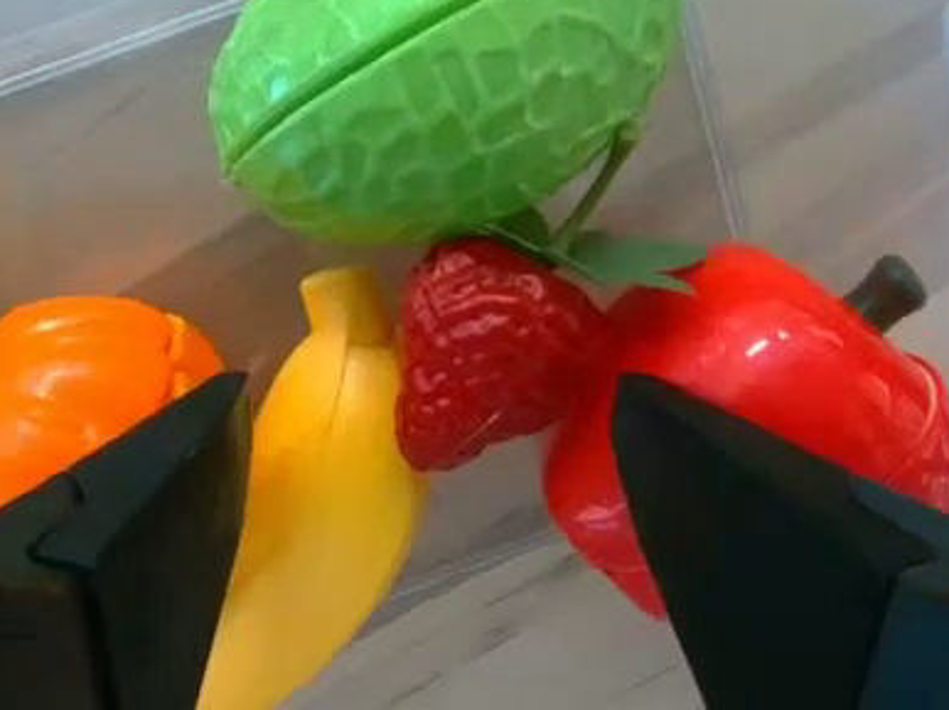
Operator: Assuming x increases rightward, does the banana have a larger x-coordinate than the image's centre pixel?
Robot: No.
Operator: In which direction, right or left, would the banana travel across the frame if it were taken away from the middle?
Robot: Left.
